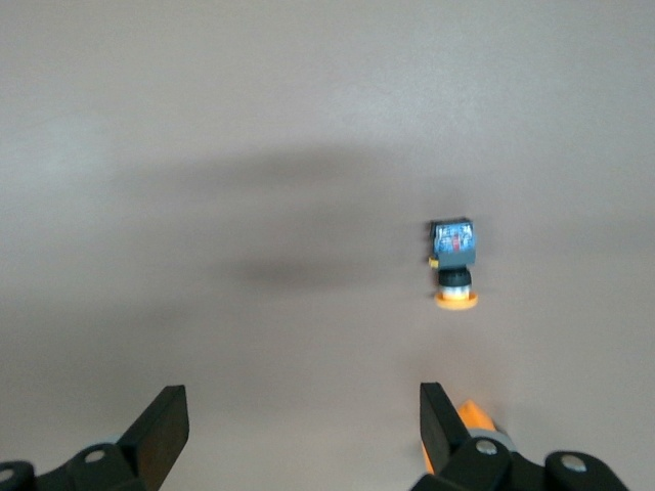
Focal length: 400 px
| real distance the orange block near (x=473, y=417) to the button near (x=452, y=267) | 16.2 cm |
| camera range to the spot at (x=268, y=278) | 39.6 cm |
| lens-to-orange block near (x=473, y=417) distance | 40.0 cm |
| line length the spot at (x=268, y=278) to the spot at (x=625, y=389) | 38.3 cm |
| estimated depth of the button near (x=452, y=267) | 36.4 cm |
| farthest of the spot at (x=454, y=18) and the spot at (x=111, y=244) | The spot at (x=111, y=244) |
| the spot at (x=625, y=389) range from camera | 40.3 cm |
